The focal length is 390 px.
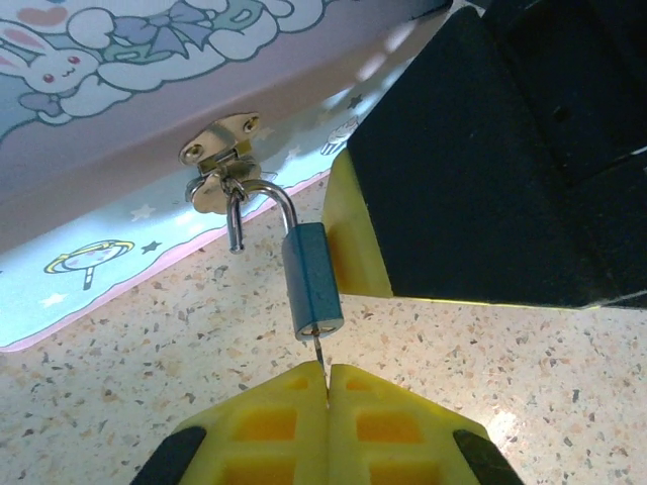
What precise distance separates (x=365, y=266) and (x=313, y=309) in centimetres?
1.9

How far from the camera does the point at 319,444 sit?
60 mm

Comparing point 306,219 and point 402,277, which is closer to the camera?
point 402,277

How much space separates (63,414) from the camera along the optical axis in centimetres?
12.2

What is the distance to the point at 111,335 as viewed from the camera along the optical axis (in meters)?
0.13

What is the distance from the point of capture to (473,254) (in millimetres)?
61

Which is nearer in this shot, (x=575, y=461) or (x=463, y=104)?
(x=463, y=104)

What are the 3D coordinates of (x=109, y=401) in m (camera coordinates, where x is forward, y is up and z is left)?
(0.125, -0.051, 0.069)

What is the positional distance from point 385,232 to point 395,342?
87 millimetres

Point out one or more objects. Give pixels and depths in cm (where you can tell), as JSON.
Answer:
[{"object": "padlock", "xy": [311, 288], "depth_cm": 9.3}, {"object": "key", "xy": [319, 354]}]

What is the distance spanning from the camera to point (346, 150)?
8.6cm

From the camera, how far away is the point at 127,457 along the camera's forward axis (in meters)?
0.12

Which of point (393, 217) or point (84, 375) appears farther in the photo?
point (84, 375)

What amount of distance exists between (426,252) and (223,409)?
1.77 inches

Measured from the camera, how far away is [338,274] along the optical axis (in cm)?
9.5

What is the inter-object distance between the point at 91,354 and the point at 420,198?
0.395 ft

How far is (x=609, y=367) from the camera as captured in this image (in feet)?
0.53

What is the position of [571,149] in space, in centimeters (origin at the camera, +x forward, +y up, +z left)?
(5.2, 1.3, -3.3)
